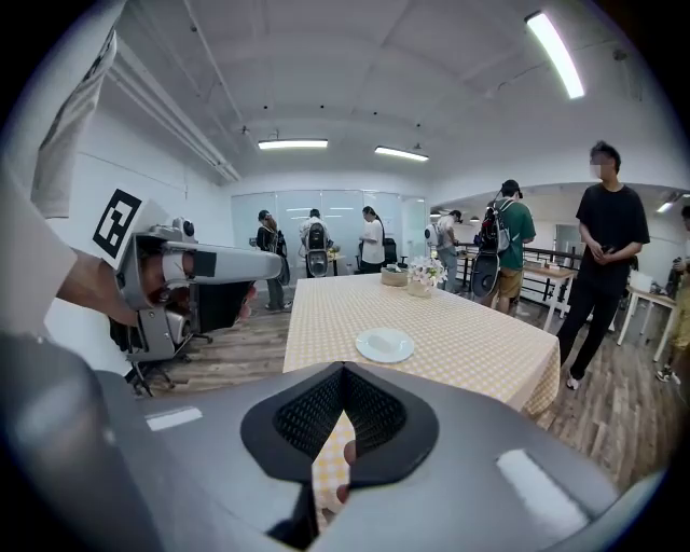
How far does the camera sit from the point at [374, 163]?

353 centimeters.

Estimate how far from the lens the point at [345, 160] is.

336 centimeters.

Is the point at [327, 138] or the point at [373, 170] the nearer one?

The point at [327, 138].

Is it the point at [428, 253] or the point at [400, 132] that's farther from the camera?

The point at [428, 253].

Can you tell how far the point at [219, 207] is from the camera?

291 centimeters.

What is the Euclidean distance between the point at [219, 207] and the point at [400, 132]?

427 centimeters.

